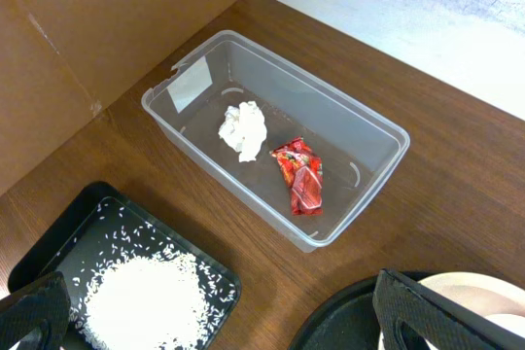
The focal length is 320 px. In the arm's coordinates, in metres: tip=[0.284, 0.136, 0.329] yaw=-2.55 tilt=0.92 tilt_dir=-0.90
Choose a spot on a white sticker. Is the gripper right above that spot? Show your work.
White sticker: pixel (194, 81)
Where the gripper would land: (252, 322)
Error right in the picture ≈ -0.081 m
Error up in the picture ≈ 0.346 m
Picture right, in the arm's axes = (cos(yaw), sin(yaw)) = (cos(-2.55), sin(-2.55)) = (-0.830, -0.558)
Picture up, in the arm's axes = (-sin(yaw), cos(yaw)) = (0.558, -0.830)
Move = error right × picture right + error up × picture up = -0.081 × (-0.830, -0.558) + 0.346 × (0.558, -0.830) = (0.260, -0.242) m
Target = tip + move = (0.284, 0.136) + (0.260, -0.242) = (0.544, -0.106) m
Distance to move = √(0.260² + (-0.242)²) = 0.355 m
Lined up (within 0.02 m)? 0.355 ≥ 0.02, so no
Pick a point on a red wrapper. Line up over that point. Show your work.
Red wrapper: pixel (299, 163)
Where the gripper would land: (252, 322)
Error right in the picture ≈ 0.073 m
Error up in the picture ≈ 0.204 m
Picture right, in the arm's axes = (cos(yaw), sin(yaw)) = (cos(-2.55), sin(-2.55)) = (-0.830, -0.558)
Picture up, in the arm's axes = (-sin(yaw), cos(yaw)) = (0.558, -0.830)
Move = error right × picture right + error up × picture up = 0.073 × (-0.830, -0.558) + 0.204 × (0.558, -0.830) = (0.053, -0.210) m
Target = tip + move = (0.284, 0.136) + (0.053, -0.210) = (0.337, -0.074) m
Distance to move = √(0.053² + (-0.210)²) = 0.217 m
Lined up before the move (within 0.02 m)? 0.217 ≥ 0.02, so no
